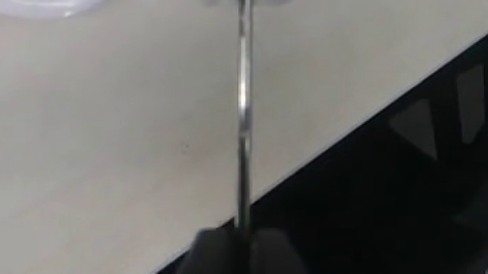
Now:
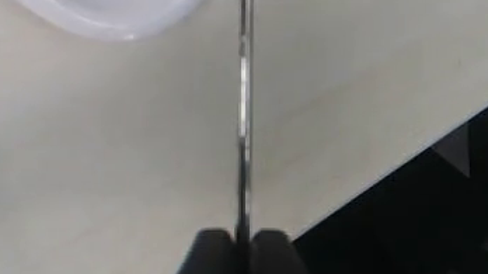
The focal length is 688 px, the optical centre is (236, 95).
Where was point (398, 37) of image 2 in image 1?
[332, 11]
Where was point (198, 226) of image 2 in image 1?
[144, 199]
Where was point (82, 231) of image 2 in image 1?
[26, 206]
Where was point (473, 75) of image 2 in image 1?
[410, 46]
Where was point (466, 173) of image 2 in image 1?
[433, 157]
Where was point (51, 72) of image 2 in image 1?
out of view
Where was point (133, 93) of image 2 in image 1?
[68, 71]
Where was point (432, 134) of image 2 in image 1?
[374, 104]
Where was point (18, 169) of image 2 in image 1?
out of view
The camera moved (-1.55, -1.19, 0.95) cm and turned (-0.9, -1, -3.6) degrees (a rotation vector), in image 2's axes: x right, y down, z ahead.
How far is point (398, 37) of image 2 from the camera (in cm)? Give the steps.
In image 1: (332, 11)
Lens distortion: small
Corrected for the turn = (332, 11) rotated by (0.9, 1, 3.6) degrees = (350, 6)
Disparity in x = 350 - 398 = -48 px
Pixels from centre = 350 - 236 = 114 px
Depth = (focal length * move right - pixels from centre * move ahead) / disparity = (688 * (-1.55) - 114 * 0.95) / (-48) = (-1066.4 - 108.3) / (-48) = -1174.7 / (-48) = 24.5 cm
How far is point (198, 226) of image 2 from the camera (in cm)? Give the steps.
In image 1: (144, 199)
Lens distortion: small
Corrected for the turn = (144, 199) rotated by (0.9, 1, 3.6) degrees = (150, 182)
Disparity in x = 150 - 198 = -48 px
Pixels from centre = 150 - 236 = -86 px
Depth = (focal length * move right - pixels from centre * move ahead) / disparity = (688 * (-1.55) - (-86) * 0.95) / (-48) = (-1066.4 - (-81.7)) / (-48) = -984.7 / (-48) = 20.5 cm
